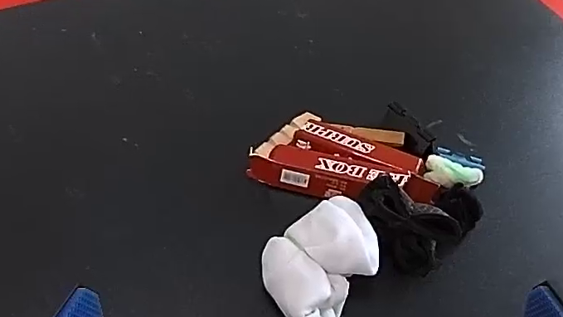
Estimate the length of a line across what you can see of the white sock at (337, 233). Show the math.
Real size ≈ 4.4 cm
Opposite edges: (310, 210), (377, 268)
Size in the image = √((377 - 310)² + (268 - 210)²) = 89 px
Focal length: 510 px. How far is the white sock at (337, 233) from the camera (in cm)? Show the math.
Distance = focal length × real size / size in the image = 510 × 4.4 / 89 = 25.2 cm
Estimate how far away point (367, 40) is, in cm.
42.3
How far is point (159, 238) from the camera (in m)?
0.266
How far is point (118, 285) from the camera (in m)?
0.242
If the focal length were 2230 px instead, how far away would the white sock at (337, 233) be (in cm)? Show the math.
Distance = focal length × real size / size in the image = 2230 × 4.4 / 89 = 110.2 cm
